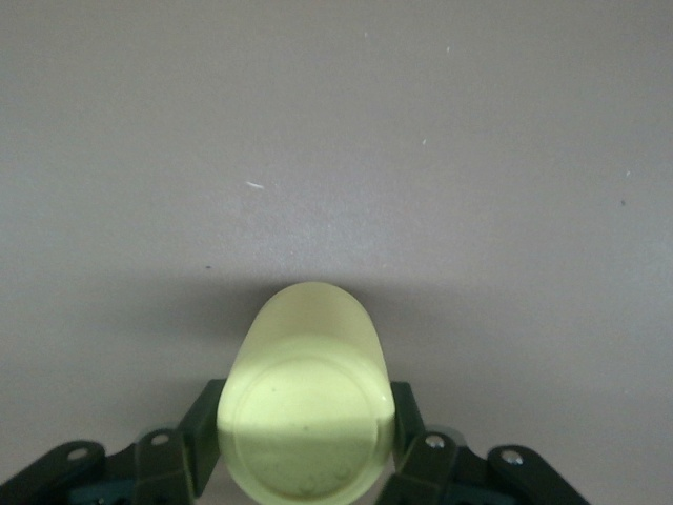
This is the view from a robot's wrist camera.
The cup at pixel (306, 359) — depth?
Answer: Approximately 4.7 inches.
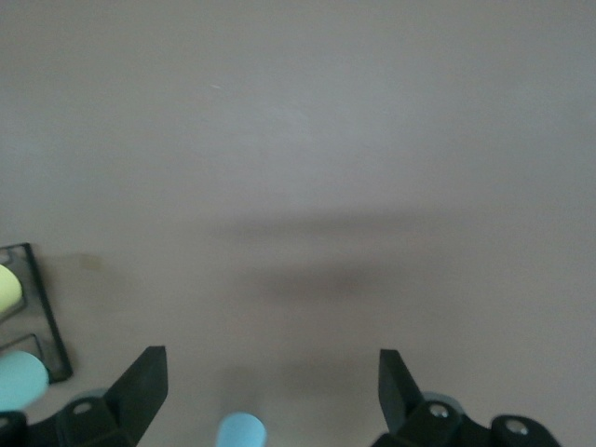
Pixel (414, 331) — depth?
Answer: Approximately 21.6 inches.
